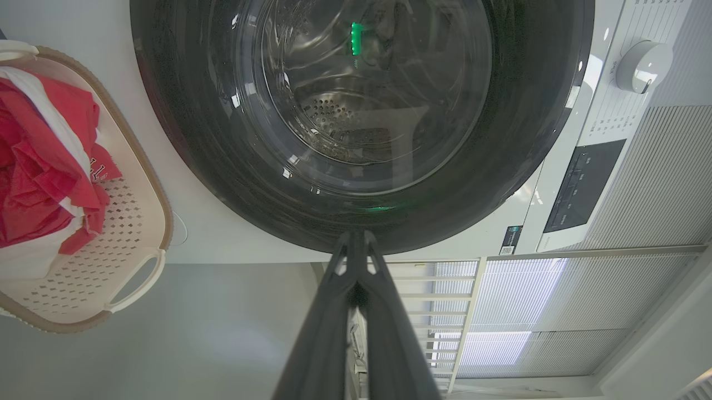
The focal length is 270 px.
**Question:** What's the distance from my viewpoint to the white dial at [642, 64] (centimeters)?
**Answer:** The camera is 29.4 centimeters from the white dial at [642, 64].

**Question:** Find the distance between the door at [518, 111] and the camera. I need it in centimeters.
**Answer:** I'd estimate 30.8 centimeters.

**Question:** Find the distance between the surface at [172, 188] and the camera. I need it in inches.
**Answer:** I'd estimate 17.2 inches.

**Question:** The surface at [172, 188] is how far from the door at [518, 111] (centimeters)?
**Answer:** Looks like 51.8 centimeters.

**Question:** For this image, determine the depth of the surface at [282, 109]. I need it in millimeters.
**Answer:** 376 millimeters or so.

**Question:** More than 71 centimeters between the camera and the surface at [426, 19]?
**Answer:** No.

